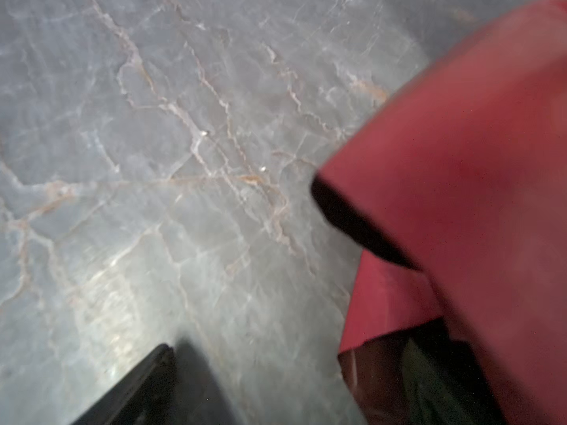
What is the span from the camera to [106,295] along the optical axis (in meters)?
0.105

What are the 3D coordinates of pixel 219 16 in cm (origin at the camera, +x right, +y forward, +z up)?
(-3.8, 15.7, 11.0)

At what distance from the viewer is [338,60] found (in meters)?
0.155

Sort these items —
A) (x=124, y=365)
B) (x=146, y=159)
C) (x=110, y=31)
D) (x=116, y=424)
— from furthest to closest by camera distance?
(x=110, y=31) → (x=146, y=159) → (x=124, y=365) → (x=116, y=424)

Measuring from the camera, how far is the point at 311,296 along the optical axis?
0.111 metres

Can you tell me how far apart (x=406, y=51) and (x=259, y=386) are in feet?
0.614

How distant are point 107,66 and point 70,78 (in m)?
0.018

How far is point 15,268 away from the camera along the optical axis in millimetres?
105

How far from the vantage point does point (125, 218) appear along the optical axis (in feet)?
0.378

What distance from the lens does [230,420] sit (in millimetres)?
96

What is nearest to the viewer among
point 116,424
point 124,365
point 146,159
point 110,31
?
point 116,424

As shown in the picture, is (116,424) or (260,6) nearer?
(116,424)

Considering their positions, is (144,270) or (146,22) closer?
(144,270)

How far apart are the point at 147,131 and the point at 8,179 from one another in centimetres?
5.9

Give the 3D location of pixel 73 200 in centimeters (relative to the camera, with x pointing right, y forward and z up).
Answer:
(-9.0, 11.6, 0.5)

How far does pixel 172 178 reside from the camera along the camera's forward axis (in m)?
0.123

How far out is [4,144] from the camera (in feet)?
0.396

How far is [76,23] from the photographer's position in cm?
14.6

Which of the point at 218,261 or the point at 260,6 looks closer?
the point at 218,261

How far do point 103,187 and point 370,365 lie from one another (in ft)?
0.432

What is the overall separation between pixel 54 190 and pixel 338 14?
0.181 metres

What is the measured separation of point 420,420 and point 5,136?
195 mm

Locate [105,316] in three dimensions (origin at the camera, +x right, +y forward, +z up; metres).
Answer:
(-0.068, 0.103, -0.037)
